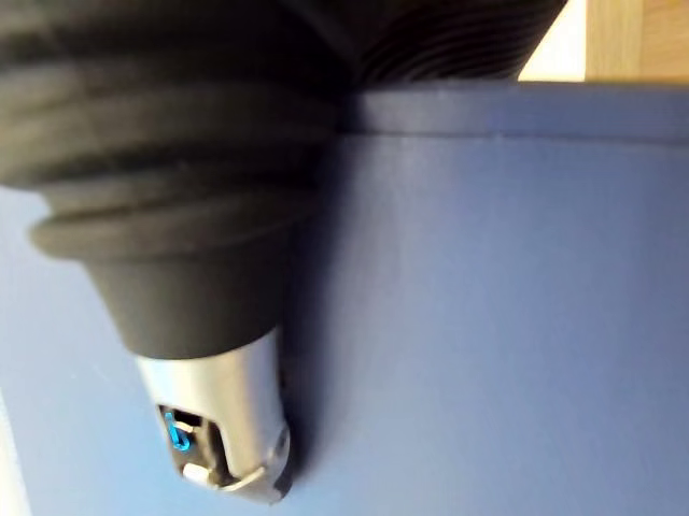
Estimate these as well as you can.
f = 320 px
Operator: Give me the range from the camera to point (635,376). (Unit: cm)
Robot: 7.4 cm.
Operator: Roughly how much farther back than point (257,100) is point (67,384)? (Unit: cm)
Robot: 12.4 cm.
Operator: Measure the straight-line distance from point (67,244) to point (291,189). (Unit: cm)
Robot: 4.9 cm.
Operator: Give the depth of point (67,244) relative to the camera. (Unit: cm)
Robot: 6.9 cm.
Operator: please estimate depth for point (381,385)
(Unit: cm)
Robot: 10.2 cm.
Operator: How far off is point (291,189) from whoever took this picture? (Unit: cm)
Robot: 7.3 cm.
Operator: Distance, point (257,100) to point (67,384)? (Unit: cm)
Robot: 21.2 cm.
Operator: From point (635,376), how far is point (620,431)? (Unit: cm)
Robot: 1.6 cm.
